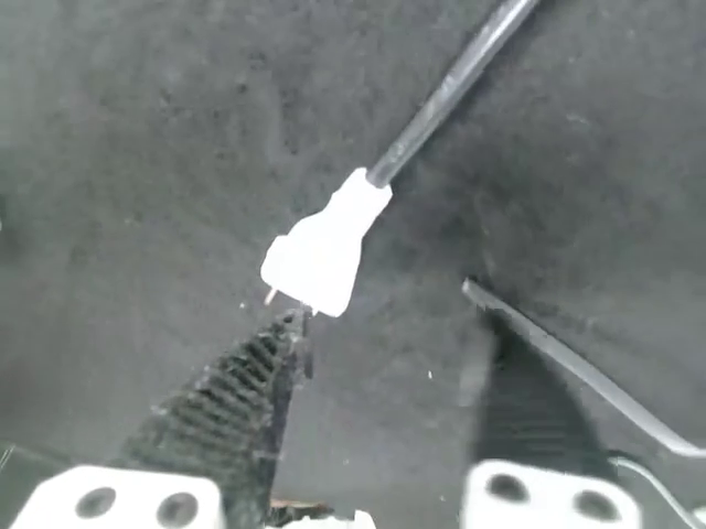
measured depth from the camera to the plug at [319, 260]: 13.4 cm.
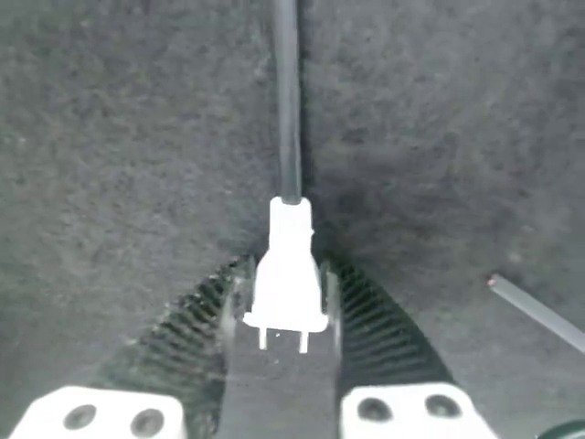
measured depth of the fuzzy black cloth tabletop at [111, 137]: 9.2 cm.
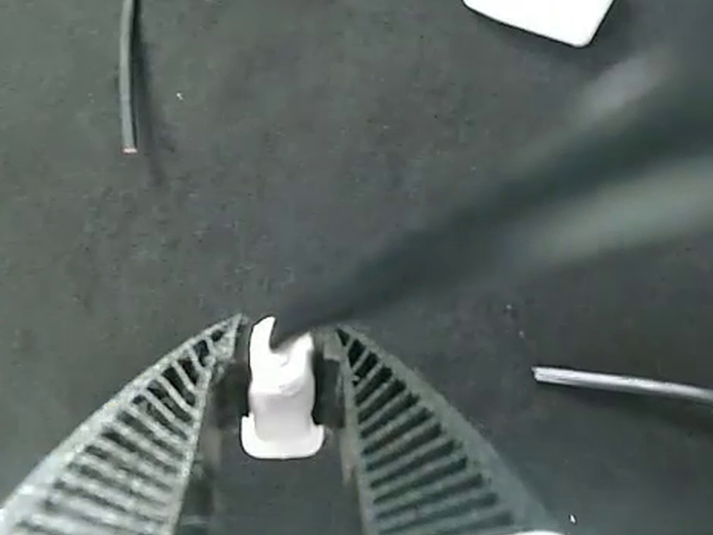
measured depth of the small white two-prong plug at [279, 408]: 12.4 cm.
